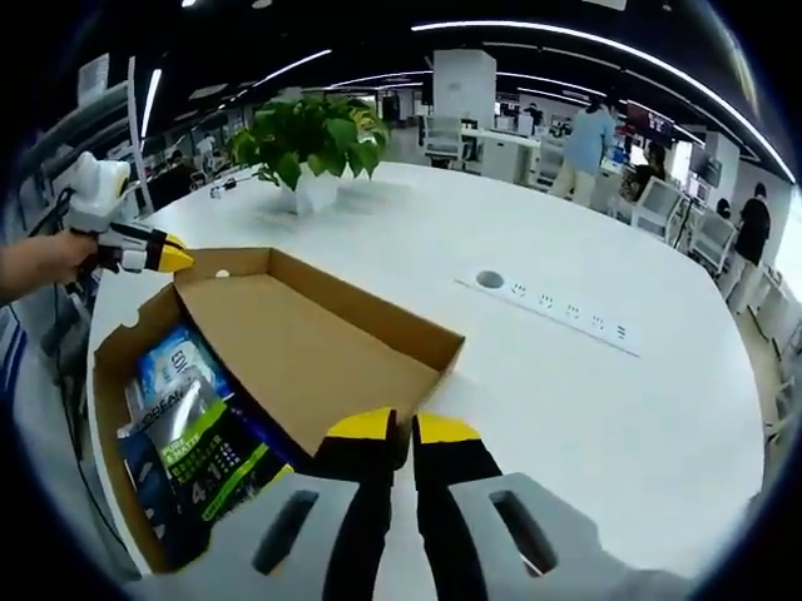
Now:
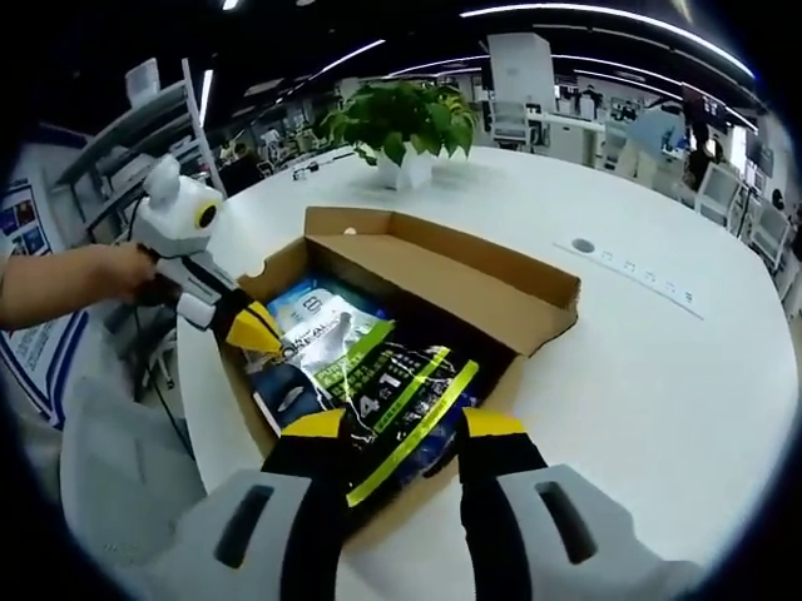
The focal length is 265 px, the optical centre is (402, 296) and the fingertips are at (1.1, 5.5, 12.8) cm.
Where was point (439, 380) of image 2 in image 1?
[253, 480]
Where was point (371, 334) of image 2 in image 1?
[208, 414]
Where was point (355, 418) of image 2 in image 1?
[186, 504]
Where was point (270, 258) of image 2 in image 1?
[142, 307]
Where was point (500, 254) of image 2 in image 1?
[372, 306]
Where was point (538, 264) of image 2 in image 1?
[414, 320]
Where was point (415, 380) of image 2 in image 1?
[235, 474]
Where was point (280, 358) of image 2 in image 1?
[141, 425]
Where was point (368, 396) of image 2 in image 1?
[199, 484]
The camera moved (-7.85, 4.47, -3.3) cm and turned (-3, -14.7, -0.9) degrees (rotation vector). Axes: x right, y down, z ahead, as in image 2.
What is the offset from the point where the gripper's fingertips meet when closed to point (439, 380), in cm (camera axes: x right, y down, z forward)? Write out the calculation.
In image 1: (253, 480)
Lens distortion: too large to triangulate
Depth by eye ≈ 16.1 cm
Right of the camera ≈ 2.3 cm
Down from the camera ≈ 5.3 cm
From the fingertips = (right, down, depth) - fingertips = (2.3, 5.3, 16.1) - (1.1, 5.5, 12.8) = (1.2, -0.2, 3.3) cm
Is that point where the fingertips would close? no
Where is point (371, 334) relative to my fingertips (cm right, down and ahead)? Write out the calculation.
In image 1: (208, 414)
Lens distortion: too large to triangulate
Depth by eye ≈ 21.2 cm
Right of the camera = (x - centre x) · depth / focal length = (371 - 402) · 21.2 / 265 = -2.5 cm
Down from the camera = (y - centre y) · depth / focal length = (334 - 296) · 21.2 / 265 = 3.0 cm
From the fingertips = (right, down, depth) - fingertips = (-2.5, 3.0, 21.2) - (1.1, 5.5, 12.8) = (-3.6, -2.5, 8.4) cm
Is that point where the fingertips would close? no
